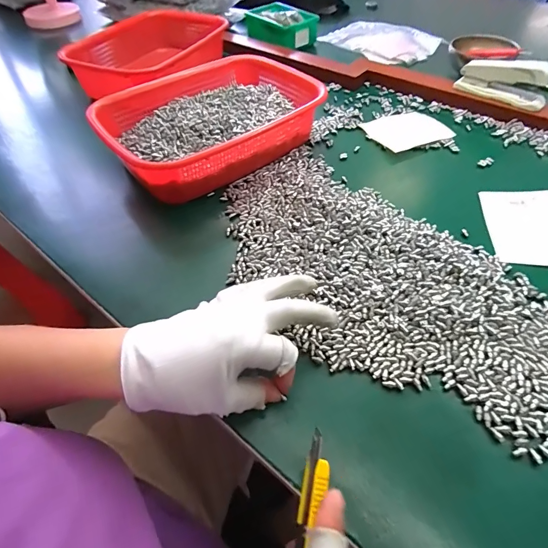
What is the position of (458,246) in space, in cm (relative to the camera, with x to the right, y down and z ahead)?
(19.3, -3.0, 37.0)

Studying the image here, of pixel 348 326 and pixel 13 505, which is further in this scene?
pixel 348 326

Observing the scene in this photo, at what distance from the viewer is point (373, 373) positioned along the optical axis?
0.961ft

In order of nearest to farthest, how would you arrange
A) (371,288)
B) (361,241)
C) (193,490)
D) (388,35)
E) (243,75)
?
(371,288) → (361,241) → (193,490) → (243,75) → (388,35)

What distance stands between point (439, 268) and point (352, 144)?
0.827 feet

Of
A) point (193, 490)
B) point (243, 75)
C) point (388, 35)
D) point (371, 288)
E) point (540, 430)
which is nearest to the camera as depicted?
point (540, 430)

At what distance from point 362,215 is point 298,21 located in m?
0.566

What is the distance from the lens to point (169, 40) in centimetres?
70.7

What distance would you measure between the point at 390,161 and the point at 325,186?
4.83 inches

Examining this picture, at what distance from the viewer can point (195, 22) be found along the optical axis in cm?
68.8

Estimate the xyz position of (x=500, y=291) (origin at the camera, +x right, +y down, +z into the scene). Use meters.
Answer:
(0.211, 0.015, 0.333)

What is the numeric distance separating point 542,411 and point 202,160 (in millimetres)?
376

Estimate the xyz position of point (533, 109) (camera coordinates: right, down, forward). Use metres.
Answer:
(0.375, -0.239, 0.502)

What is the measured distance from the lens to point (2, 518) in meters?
0.189

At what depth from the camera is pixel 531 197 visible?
0.412 meters

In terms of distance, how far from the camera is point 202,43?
1.920 ft

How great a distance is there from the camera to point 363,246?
1.200ft

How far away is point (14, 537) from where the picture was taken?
187 millimetres

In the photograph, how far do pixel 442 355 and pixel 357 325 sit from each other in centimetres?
7.2

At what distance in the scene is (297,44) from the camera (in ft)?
2.404

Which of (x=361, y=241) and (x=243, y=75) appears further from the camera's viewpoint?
(x=243, y=75)

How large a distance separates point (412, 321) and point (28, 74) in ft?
4.525

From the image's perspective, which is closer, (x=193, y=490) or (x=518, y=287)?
(x=518, y=287)
